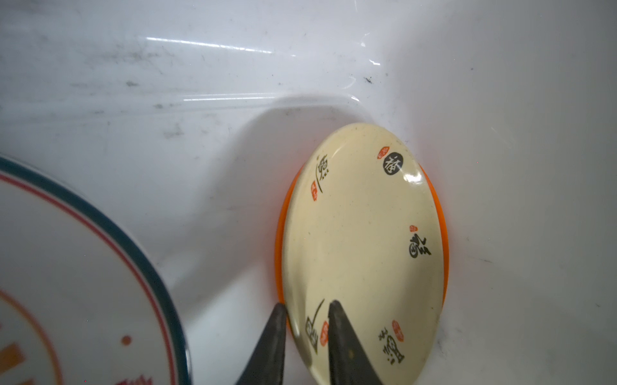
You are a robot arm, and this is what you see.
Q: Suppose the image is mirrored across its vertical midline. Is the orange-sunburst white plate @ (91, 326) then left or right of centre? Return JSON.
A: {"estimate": "right"}
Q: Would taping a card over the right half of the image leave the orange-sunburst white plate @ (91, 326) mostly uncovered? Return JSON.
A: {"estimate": "yes"}
